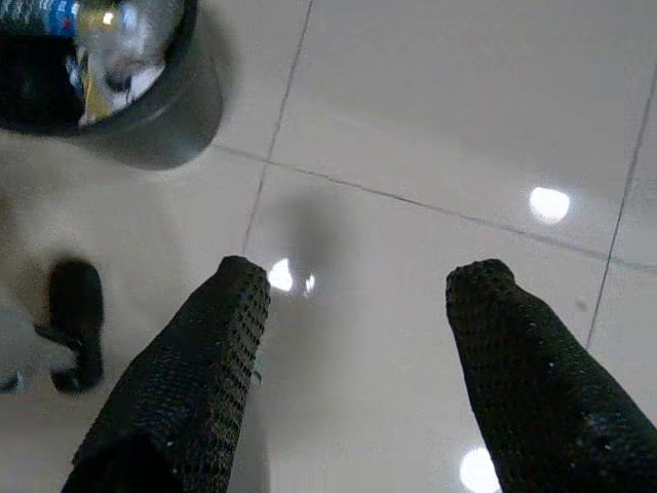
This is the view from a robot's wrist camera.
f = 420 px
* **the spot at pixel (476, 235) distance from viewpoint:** 25.1 in
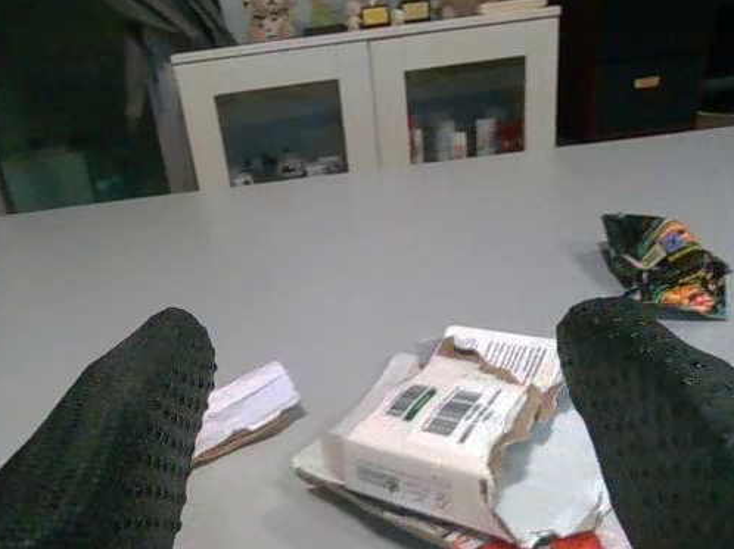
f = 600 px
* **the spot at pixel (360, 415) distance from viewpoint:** 9.6 in
